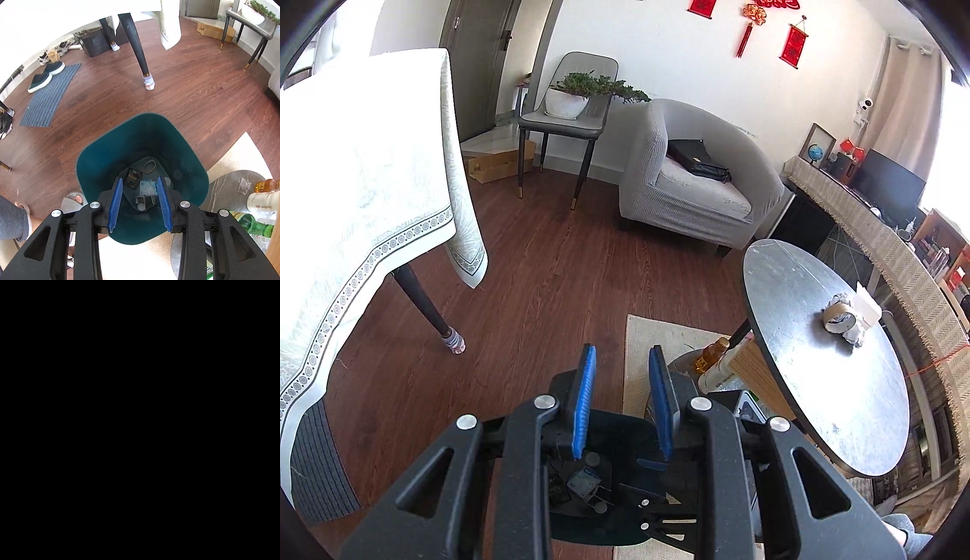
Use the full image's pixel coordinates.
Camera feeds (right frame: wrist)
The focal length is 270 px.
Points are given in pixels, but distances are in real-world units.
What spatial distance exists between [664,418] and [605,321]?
807 mm

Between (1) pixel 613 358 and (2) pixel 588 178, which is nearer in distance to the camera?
(1) pixel 613 358

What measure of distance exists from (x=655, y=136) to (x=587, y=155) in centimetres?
39.7

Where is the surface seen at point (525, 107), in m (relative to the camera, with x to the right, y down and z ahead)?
(-0.613, -1.130, 1.325)

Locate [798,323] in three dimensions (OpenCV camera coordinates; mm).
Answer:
(233, 51, 293)

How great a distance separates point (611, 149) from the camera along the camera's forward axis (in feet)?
4.98

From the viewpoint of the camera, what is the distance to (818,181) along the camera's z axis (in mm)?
1173

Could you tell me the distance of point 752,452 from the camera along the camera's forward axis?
6.4 centimetres

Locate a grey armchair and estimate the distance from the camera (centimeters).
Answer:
(693, 188), 105.6 centimeters

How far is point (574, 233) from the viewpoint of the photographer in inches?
46.60

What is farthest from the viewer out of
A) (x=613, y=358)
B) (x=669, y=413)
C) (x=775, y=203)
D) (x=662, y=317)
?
(x=775, y=203)

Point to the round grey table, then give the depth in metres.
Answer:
(818, 387), 0.223 metres

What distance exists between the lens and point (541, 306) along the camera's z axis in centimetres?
85.1

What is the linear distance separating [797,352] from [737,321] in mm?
866

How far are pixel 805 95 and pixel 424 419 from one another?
95.40 inches

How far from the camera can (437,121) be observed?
0.758ft

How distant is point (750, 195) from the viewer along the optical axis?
1140 mm

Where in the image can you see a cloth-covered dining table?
(344, 193)

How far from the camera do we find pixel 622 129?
4.645 ft

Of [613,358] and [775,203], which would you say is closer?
[613,358]
